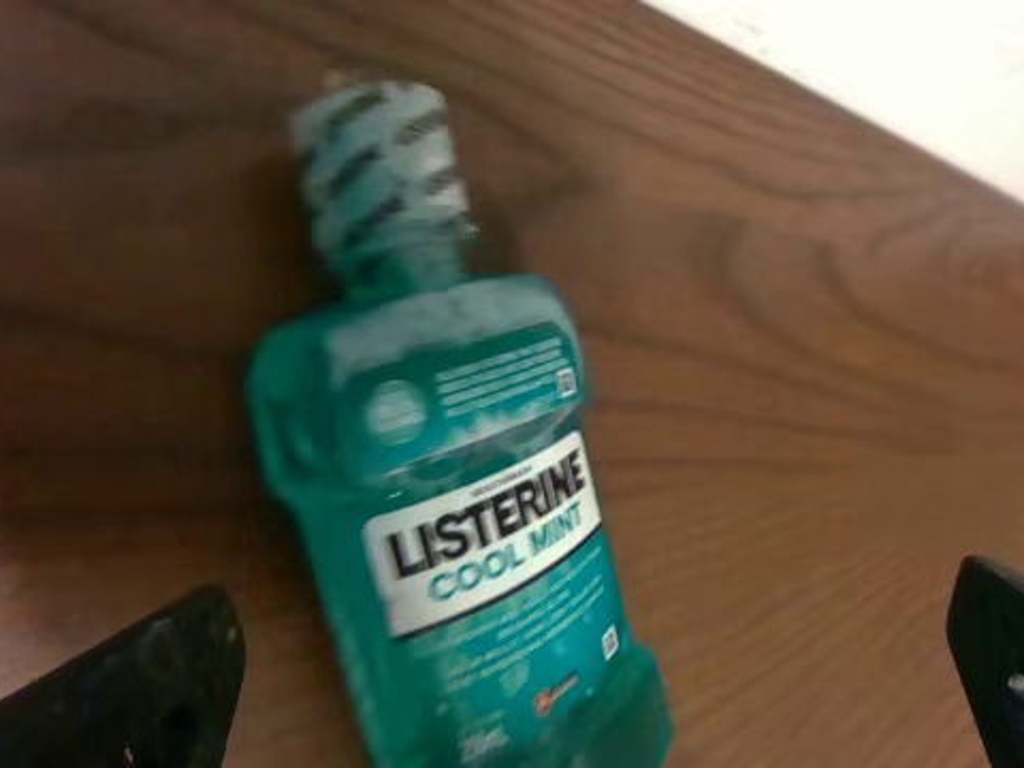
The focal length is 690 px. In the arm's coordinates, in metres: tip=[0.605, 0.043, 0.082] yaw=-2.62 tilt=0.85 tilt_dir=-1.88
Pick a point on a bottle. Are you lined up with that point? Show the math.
Bottle: pixel (421, 387)
Going straight down, the gripper lands at: (431, 588)
Gap right in the image ≈ -0.005 m
Gap up in the image ≈ 0.037 m
Image right, in the arm's axes = (cos(yaw), sin(yaw)) = (cos(-2.62), sin(-2.62)) = (-0.867, -0.498)
Image up, in the arm's axes = (-sin(yaw), cos(yaw)) = (0.498, -0.867)
Move = gap right × image right + gap up × image up = -0.005 × (-0.867, -0.498) + 0.037 × (0.498, -0.867) = (0.023, -0.030) m
New position = tip + move = (0.605, 0.043) + (0.023, -0.030) = (0.628, 0.013) m
Length of the move = √(0.023² + (-0.030)²) = 0.038 m
Lined up (within 0.02 m)? 0.038 ≥ 0.02, so no
